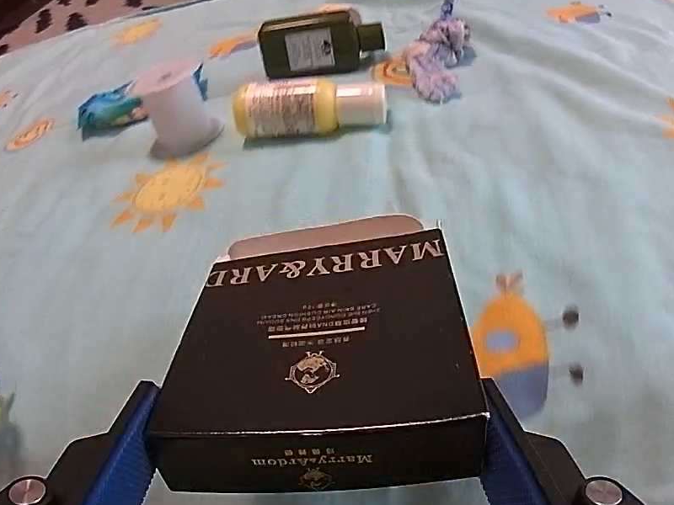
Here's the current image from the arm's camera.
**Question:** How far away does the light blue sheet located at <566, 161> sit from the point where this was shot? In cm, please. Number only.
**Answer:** 21.4

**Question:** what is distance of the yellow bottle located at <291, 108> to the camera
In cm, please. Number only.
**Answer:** 26.8

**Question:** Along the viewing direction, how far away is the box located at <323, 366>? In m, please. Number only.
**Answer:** 0.109

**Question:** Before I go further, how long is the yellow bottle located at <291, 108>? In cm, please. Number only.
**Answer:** 8.3

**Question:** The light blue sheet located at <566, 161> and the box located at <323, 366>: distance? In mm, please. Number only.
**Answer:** 170

